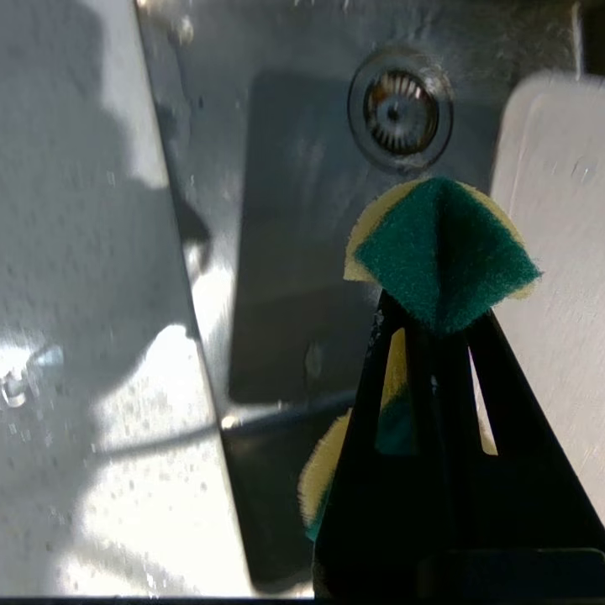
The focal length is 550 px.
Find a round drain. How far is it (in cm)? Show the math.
Position in the image: (399, 91)
Edge pixels: (399, 49), (399, 170)
Apparent size = 170 - 49 = 121 px
Real size: about 12.0 cm
Depth = focal length * real size / apparent size = 550 * 12.0 / 121 = 54.5 cm
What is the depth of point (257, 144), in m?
0.492
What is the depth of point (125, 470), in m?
0.259
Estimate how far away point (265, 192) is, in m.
0.500
